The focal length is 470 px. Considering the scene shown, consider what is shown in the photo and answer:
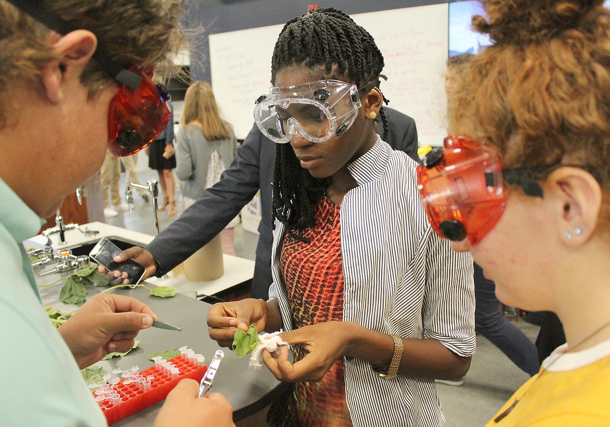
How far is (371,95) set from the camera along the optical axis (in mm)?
1416

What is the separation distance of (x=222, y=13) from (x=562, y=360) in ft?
23.4

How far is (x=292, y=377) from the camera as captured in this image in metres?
1.17

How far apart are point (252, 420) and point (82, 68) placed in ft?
3.78

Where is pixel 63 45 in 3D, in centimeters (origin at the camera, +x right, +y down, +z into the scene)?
(-34, -24, 67)

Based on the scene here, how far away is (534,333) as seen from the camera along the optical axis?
405 centimetres

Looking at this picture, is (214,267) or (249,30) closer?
(214,267)

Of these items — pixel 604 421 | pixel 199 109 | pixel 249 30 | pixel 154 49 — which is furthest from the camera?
pixel 249 30

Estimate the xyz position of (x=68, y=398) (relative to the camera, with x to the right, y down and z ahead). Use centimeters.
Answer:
(-30, 23, 59)

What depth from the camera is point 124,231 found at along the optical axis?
3410 mm

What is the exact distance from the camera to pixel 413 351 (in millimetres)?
1297

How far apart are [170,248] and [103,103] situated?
1.48m

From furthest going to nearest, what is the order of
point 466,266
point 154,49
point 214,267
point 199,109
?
point 199,109 → point 214,267 → point 466,266 → point 154,49

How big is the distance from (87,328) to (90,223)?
2.62m

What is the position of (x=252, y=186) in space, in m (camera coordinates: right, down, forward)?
(-0.26, -0.13, 2.32)

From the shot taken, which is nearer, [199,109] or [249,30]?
[199,109]

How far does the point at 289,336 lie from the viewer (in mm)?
1256

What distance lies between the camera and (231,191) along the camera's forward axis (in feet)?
7.55

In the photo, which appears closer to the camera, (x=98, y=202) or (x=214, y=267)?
(x=214, y=267)

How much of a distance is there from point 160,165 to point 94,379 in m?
7.01

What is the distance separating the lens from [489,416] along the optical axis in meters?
3.05

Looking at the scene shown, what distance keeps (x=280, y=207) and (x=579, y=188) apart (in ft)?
3.40

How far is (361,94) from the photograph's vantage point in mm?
1372
